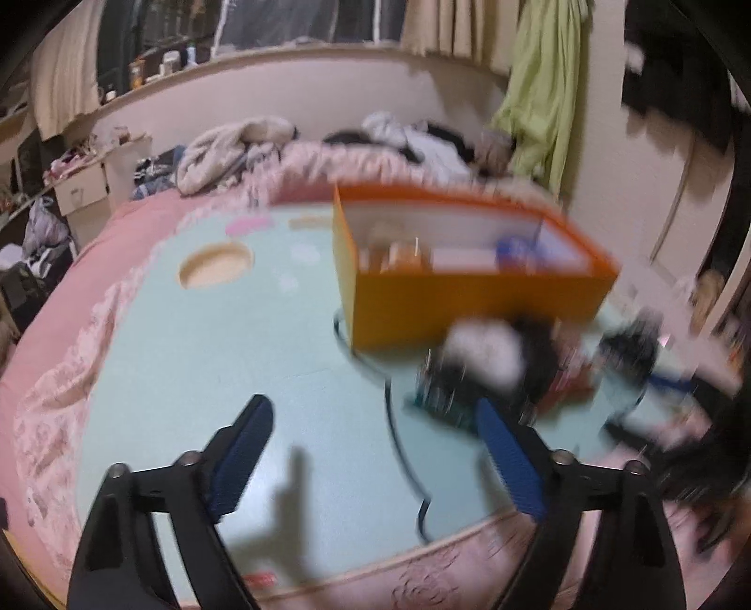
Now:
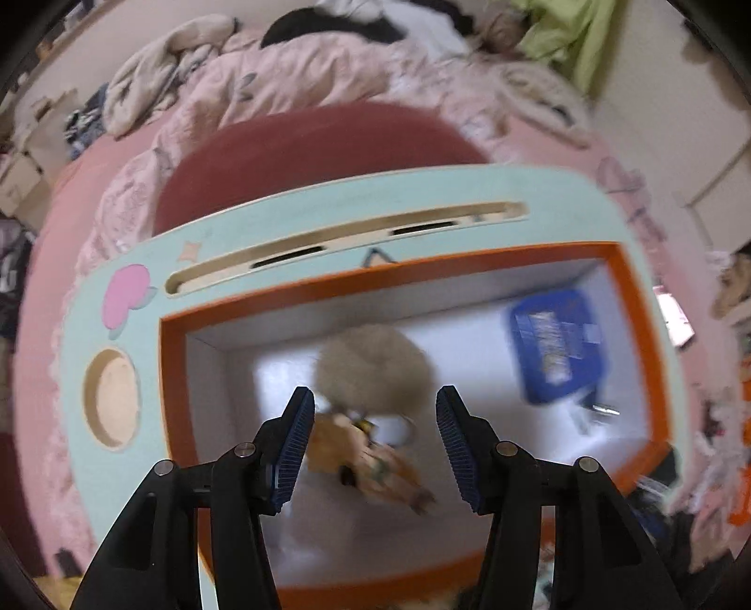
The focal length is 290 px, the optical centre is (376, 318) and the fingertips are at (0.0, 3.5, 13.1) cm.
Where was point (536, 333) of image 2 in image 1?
[510, 254]
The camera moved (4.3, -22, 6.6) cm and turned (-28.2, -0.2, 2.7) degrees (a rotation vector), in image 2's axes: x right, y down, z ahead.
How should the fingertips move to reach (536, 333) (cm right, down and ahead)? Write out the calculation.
Match in image 1: (510, 254)
Lens distortion: too large to triangulate
Depth ~ 14.7 cm
Right of the camera ~ 9.2 cm
Down from the camera ~ 0.8 cm
From the fingertips = (right, down, depth) - fingertips = (9.2, 0.8, 14.7) - (0.0, 3.5, 13.1) = (9.2, -2.7, 1.6) cm
Is that point where the fingertips would close? no
